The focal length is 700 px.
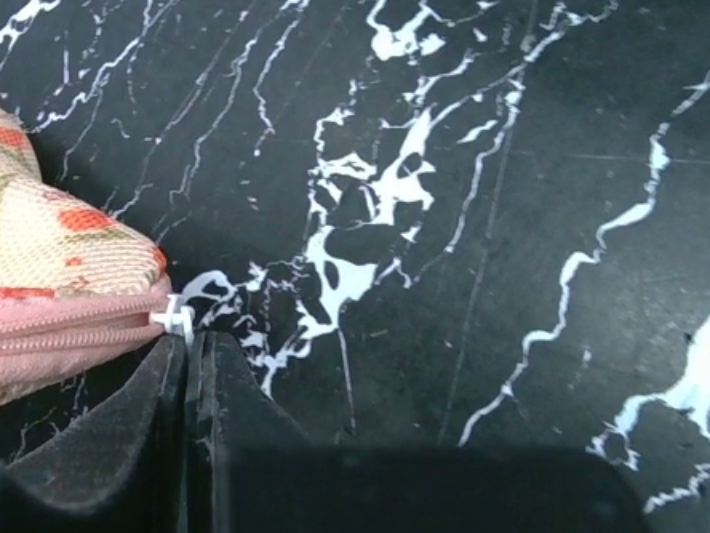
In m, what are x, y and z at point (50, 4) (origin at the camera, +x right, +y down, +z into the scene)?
(-0.146, -0.127, 0.313)

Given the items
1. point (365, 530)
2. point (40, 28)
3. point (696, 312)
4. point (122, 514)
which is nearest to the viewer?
point (365, 530)

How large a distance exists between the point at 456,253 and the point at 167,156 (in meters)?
0.122

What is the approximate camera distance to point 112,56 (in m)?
0.289

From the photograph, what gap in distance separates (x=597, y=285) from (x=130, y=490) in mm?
162

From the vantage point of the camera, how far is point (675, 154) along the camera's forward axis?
0.201 m

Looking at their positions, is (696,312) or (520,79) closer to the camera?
(696,312)

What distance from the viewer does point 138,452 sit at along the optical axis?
77mm

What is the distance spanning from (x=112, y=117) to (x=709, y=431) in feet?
0.770

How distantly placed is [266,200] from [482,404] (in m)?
0.100

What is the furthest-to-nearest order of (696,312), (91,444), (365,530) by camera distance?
(696,312), (91,444), (365,530)

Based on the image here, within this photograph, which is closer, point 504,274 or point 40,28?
point 504,274

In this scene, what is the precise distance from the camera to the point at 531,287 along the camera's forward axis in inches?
8.16

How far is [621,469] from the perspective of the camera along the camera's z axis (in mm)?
190

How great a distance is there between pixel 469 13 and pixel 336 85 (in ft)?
0.158

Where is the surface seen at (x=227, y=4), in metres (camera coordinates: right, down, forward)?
(-0.051, -0.104, 0.270)

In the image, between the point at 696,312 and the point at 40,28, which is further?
the point at 40,28

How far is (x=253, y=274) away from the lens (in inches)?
9.50

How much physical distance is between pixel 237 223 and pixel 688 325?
0.461 ft

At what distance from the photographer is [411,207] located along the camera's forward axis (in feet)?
0.739

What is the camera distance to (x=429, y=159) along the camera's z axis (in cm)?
22.6

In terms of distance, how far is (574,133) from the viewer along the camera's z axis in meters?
0.212

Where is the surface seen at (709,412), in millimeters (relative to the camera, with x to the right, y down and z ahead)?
(85, 36, 186)
